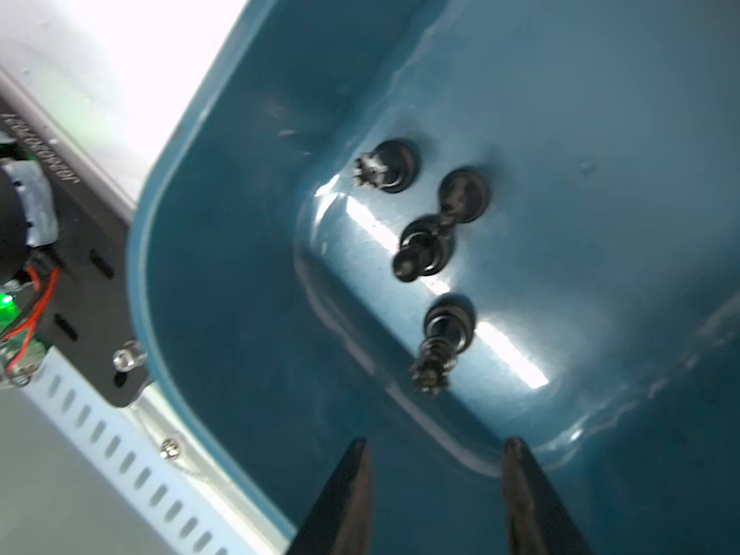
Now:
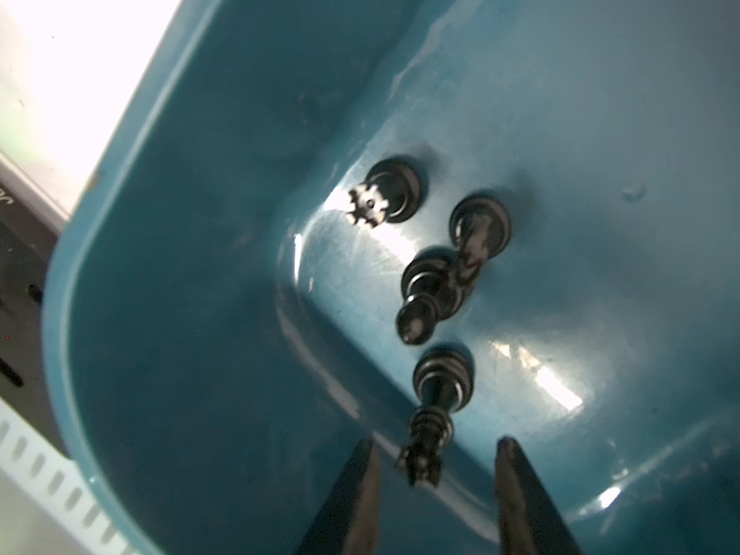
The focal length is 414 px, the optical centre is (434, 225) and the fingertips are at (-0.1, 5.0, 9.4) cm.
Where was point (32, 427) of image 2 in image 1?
[83, 378]
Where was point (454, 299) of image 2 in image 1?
[442, 252]
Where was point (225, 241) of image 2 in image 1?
[259, 200]
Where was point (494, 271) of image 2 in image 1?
[476, 234]
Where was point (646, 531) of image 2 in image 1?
[603, 454]
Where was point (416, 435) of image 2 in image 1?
[426, 356]
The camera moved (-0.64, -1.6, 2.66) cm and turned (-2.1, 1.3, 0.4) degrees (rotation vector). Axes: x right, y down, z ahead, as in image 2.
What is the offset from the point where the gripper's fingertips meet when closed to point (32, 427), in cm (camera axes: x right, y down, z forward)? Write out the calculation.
In image 1: (83, 378)
Lens distortion: small
Without the rotation = (83, 378) rotated by (2.1, -1.3, -0.4) degrees = (72, 366)
Parallax in y = 366 - 427 = -61 px
Pixels from centre = 366 - 225 = 141 px
Depth = (focal length * move down - pixels from centre * move ahead) / parallax = (414 * (-1.6) - 141 * 2.66) / (-61) = (-662.4 - 375.06) / (-61) = -1037.46 / (-61) = 17.0 cm
Right of the camera ~ -16.5 cm
Down from the camera ~ 7.8 cm
From the fingertips = (right, down, depth) - fingertips = (-16.5, 7.8, 17.0) - (-0.1, 5.0, 9.4) = (-16.4, 2.8, 7.6) cm
Between the fingers? no
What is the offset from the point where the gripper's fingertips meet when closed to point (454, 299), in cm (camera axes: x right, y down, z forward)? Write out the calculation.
In image 1: (442, 252)
Lens distortion: small
Without the rotation = (442, 252) rotated by (2.1, -1.3, -0.4) degrees = (433, 237)
Parallax in y = 237 - 299 = -62 px
Pixels from centre = 237 - 225 = 12 px
Depth = (focal length * move down - pixels from centre * move ahead) / parallax = (414 * (-1.6) - 12 * 2.66) / (-62) = (-662.4 - 31.92) / (-62) = -694.32 / (-62) = 11.2 cm
Right of the camera = (x - centre x) * depth / focal length = (454 - 434) * 11.2 / 414 = 0.5 cm
Down from the camera = (y - centre y) * depth / focal length = (299 - 225) * 11.2 / 414 = 2.0 cm
From the fingertips = (right, down, depth) - fingertips = (0.5, 2.0, 11.2) - (-0.1, 5.0, 9.4) = (0.6, -3.0, 1.8) cm
Between the fingers? no
